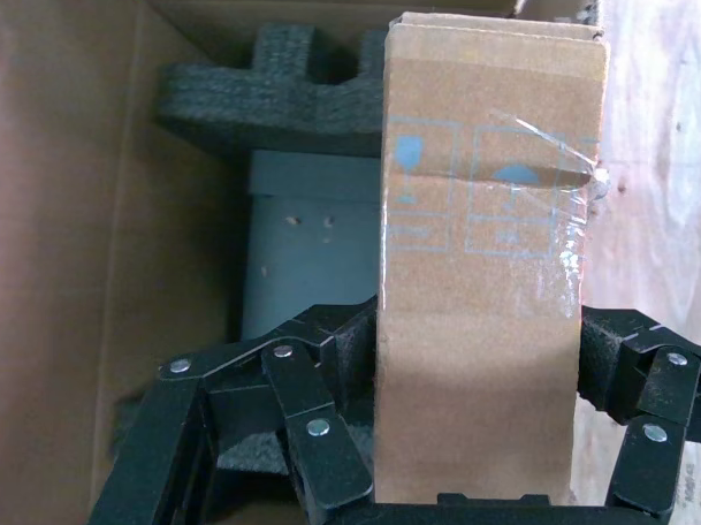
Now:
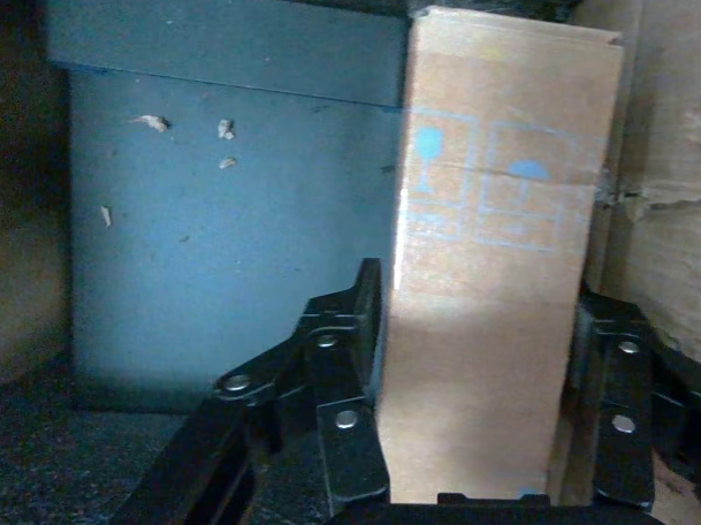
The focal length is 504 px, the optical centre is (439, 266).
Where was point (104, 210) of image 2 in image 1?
[263, 268]
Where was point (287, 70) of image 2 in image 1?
[362, 191]
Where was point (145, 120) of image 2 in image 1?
[287, 219]
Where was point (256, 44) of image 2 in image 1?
[347, 178]
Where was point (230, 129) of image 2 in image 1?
[331, 222]
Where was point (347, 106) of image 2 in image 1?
hidden
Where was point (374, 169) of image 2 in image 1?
hidden
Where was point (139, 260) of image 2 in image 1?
[278, 296]
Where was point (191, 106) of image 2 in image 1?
[312, 211]
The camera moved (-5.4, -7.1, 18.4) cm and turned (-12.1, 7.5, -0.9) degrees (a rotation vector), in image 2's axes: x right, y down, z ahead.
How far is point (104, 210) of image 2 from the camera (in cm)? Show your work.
In image 1: (263, 268)
Lens distortion: small
Corrected for the turn = (263, 268) rotated by (12.1, -7.5, 0.9) degrees = (180, 153)
Parallax in x = 180 − 104 = 76 px
Pixels from centre = 180 − 439 = -259 px
Depth = (focal length × move right − pixels from centre × move ahead) ÷ parallax = (504 × (-5.4) − (-259) × 18.4) ÷ 76 = (-2721.6 − (-4765.6)) ÷ 76 = 2044 ÷ 76 = 26.9 cm
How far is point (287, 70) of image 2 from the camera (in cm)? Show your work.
In image 1: (362, 191)
Lens distortion: small
Corrected for the turn = (362, 191) rotated by (12.1, -7.5, 0.9) degrees = (288, 71)
Parallax in x = 288 − 287 = 1 px, too small to triangulate
Depth ≈ 24.7 cm
